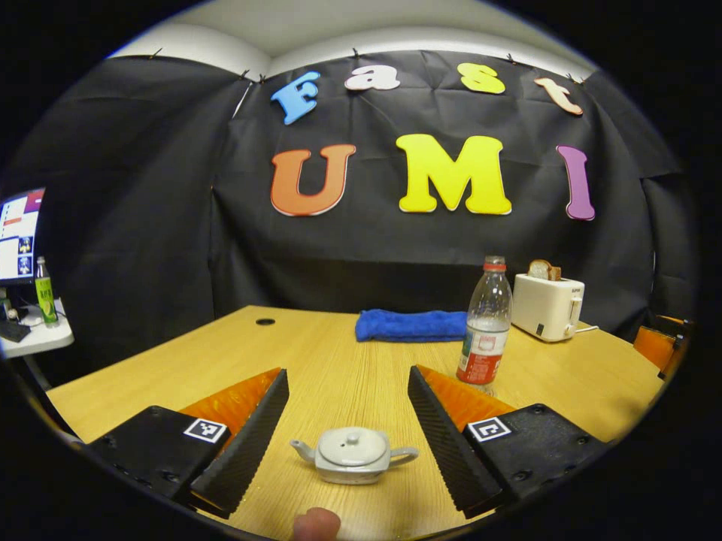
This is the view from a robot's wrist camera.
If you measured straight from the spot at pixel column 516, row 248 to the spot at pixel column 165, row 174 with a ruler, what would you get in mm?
1205
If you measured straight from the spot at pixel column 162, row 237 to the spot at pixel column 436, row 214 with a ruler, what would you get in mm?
907
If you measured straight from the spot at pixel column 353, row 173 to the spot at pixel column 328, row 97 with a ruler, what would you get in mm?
484
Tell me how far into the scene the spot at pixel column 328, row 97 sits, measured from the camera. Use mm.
756
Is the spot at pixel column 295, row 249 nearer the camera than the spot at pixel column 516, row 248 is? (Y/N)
N
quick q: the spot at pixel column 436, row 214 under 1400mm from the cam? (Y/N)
Y
